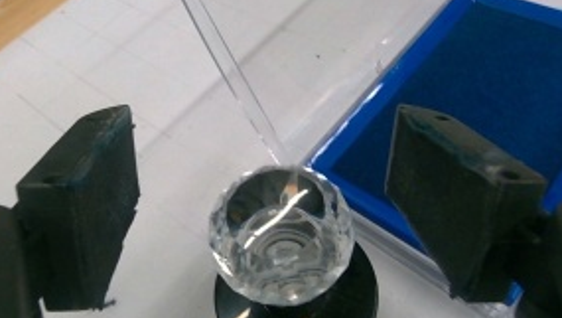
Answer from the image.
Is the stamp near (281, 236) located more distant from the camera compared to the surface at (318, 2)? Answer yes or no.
no
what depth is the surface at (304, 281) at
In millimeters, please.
98 mm
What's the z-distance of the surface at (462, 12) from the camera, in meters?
0.209 m
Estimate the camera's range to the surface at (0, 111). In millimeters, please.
231 mm
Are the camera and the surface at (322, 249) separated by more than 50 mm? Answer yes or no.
yes
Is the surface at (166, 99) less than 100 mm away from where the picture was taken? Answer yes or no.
no
